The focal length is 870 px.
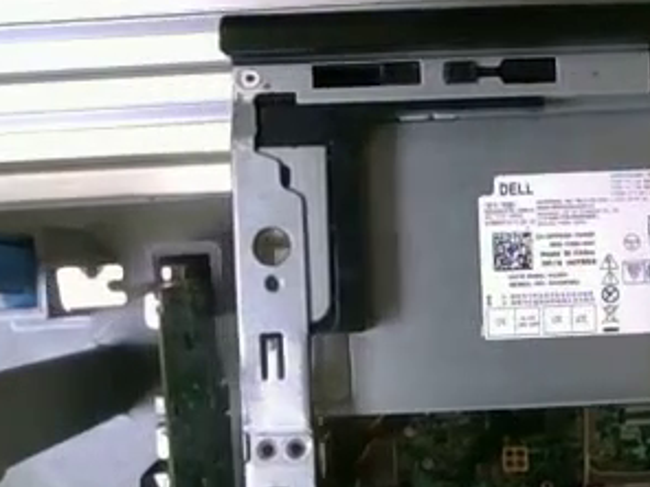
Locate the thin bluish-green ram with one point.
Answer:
[194,466]

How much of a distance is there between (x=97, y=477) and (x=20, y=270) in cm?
9.9

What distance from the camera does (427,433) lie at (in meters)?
0.365

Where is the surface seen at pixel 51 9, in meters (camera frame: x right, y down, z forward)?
(-0.118, -0.102, 0.405)

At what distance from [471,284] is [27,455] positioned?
15.9cm

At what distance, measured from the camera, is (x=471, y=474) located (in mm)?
362

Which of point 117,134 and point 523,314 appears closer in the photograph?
point 523,314

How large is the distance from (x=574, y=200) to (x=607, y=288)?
2.4 centimetres

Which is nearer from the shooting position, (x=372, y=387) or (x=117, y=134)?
(x=372, y=387)

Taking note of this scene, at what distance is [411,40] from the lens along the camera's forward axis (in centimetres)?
21.6

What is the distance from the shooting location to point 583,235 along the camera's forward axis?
0.219 meters

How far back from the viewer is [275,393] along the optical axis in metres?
0.214

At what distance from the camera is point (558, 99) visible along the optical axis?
0.699 ft

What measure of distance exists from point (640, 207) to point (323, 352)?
0.296 feet

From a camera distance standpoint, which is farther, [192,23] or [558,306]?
[192,23]

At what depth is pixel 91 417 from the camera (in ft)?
1.161

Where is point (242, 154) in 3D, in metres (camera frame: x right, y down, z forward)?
(-0.019, -0.021, 0.217)

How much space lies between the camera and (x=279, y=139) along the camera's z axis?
0.218 meters
